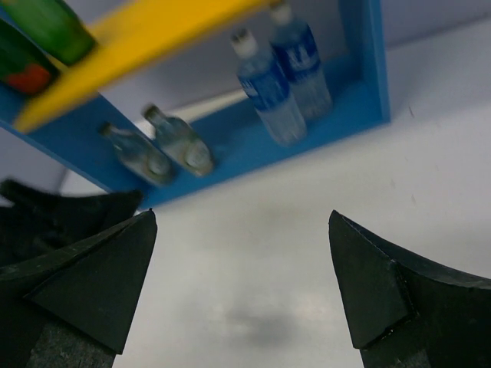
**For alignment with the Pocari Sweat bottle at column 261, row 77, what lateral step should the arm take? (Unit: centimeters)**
Approximately 1.7 cm right.

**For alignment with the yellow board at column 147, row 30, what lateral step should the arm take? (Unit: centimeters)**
Approximately 13.4 cm left.

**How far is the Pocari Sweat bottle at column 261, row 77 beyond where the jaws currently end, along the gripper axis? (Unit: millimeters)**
Still 298 mm.

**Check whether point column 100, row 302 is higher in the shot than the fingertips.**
No.

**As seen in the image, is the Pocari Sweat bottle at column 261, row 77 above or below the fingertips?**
In the image, the Pocari Sweat bottle at column 261, row 77 is above the fingertips.

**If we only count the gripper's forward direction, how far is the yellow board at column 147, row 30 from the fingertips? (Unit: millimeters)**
Still 324 mm.

